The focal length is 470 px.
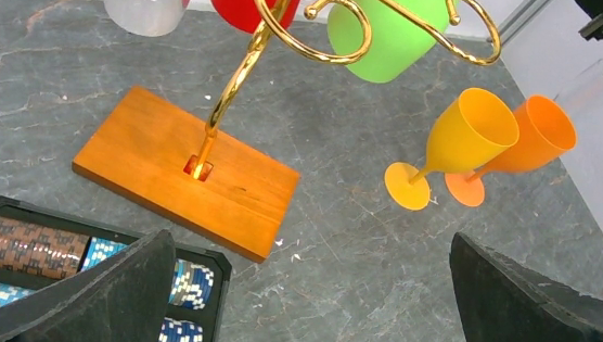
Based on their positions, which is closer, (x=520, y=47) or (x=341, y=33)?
(x=341, y=33)

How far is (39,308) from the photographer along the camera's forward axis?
0.290 ft

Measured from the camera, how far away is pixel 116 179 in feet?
1.525

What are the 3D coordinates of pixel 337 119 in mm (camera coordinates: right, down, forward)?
(51, -71, 658)

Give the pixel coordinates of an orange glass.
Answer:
[526, 137]

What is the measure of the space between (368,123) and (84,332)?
613mm

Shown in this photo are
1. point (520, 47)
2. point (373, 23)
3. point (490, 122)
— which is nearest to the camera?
point (373, 23)

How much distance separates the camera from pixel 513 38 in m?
0.965

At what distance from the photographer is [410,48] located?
368 mm

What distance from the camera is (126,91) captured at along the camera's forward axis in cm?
54.4

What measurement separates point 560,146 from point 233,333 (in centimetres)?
45.4

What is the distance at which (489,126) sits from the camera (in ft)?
1.808

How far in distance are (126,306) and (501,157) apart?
57.6 cm

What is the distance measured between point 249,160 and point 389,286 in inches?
8.76

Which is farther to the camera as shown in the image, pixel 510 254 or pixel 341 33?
pixel 510 254

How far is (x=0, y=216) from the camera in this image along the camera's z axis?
371mm

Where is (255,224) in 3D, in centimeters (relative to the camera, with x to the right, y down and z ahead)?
(-4.9, 5.7, 50.0)

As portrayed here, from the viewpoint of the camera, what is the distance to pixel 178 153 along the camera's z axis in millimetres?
506
